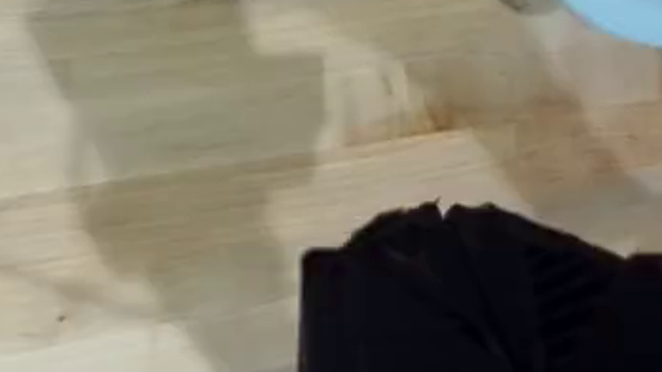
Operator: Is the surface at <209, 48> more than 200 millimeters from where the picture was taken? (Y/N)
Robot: Y
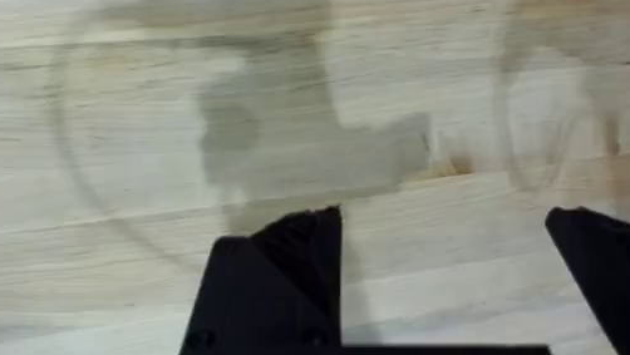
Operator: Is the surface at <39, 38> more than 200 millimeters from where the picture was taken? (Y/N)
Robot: Y
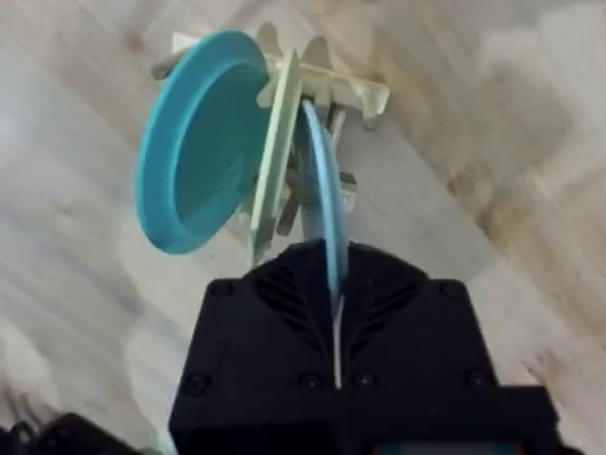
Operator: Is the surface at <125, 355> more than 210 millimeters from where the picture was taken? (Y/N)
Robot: Y
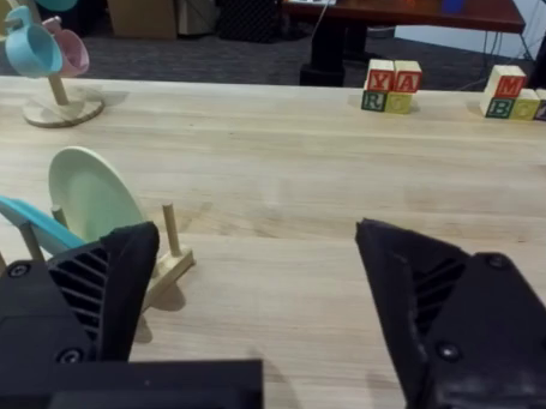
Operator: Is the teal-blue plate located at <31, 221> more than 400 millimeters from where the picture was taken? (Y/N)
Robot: N
